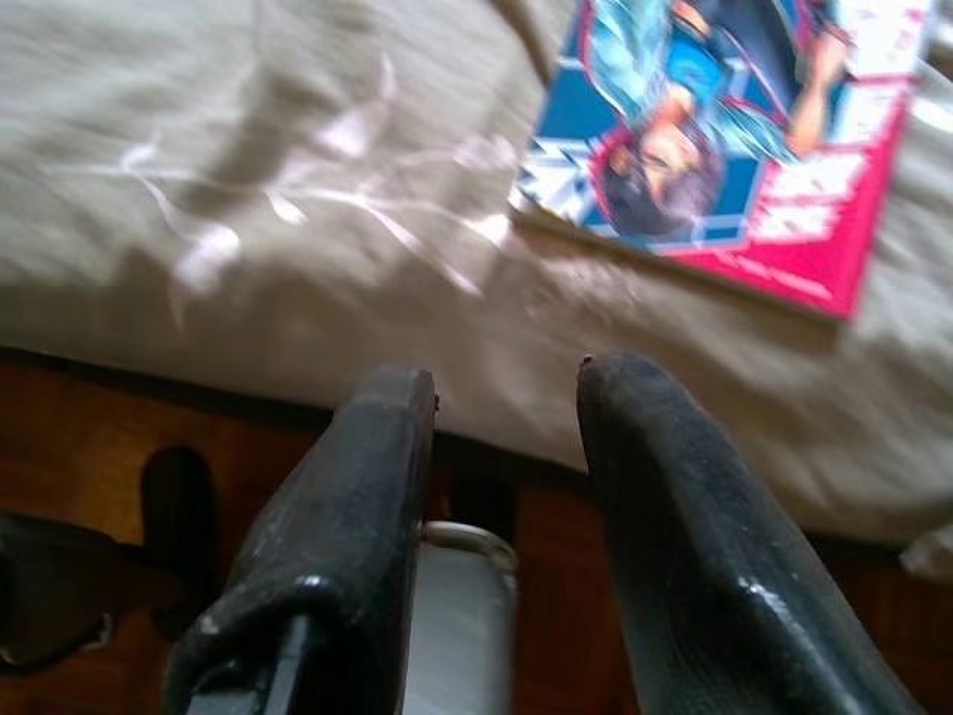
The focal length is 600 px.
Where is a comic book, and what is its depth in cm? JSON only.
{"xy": [730, 134], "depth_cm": 25.2}
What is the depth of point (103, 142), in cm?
24.8
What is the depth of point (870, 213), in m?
0.249
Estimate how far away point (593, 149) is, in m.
0.248
